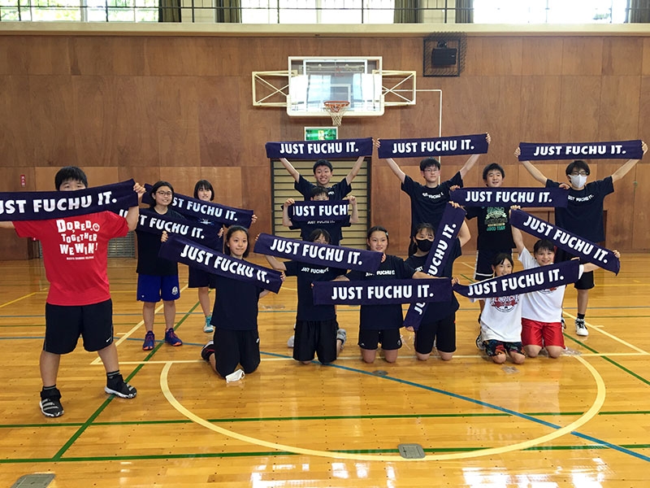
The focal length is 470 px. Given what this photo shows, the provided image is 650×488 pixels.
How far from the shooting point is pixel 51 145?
1402cm

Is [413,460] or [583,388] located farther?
[583,388]

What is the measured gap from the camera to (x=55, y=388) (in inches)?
183

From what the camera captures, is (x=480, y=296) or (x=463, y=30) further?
(x=463, y=30)

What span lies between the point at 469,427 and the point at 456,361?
173 centimetres

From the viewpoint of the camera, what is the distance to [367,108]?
546 inches

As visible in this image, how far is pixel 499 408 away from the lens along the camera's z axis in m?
4.62

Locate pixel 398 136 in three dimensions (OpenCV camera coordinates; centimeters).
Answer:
(226, -331, 1448)

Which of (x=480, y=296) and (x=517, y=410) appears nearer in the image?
(x=517, y=410)

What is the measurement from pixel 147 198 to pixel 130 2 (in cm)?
1107

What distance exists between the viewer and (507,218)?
6.81 m

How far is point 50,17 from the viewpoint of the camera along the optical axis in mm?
14516

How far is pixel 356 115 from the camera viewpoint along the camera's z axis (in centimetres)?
1403

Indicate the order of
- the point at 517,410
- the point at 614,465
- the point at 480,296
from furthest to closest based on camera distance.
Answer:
the point at 480,296 > the point at 517,410 > the point at 614,465

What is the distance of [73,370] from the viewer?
5715 millimetres

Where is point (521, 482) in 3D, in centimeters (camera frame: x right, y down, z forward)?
(144, 175, 345)

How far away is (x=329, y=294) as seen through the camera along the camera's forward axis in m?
5.55

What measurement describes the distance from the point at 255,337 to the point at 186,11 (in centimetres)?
1266

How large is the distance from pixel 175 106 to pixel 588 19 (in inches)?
517

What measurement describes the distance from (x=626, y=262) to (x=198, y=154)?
42.4ft

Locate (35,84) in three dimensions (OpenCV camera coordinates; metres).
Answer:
(-8.49, -4.66, 13.80)

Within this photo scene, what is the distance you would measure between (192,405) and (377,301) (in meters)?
2.33

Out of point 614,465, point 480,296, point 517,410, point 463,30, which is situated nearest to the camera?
point 614,465
